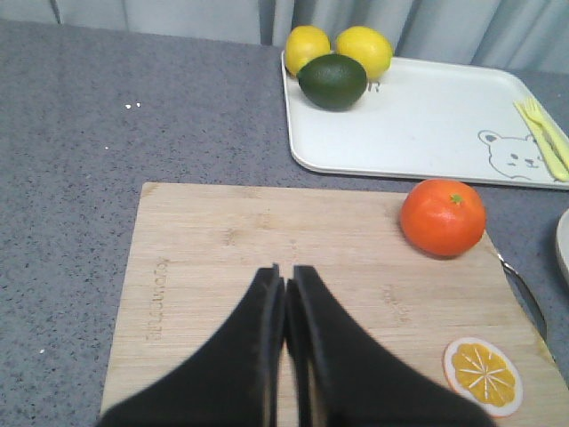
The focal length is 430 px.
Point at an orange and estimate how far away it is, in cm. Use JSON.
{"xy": [443, 211], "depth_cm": 37.1}
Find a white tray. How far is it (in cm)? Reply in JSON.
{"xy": [445, 120], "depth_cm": 58.5}
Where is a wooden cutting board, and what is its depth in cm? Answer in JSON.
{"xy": [202, 237], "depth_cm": 36.9}
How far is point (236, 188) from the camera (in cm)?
41.7
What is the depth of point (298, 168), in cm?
47.5
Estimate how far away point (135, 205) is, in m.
0.40
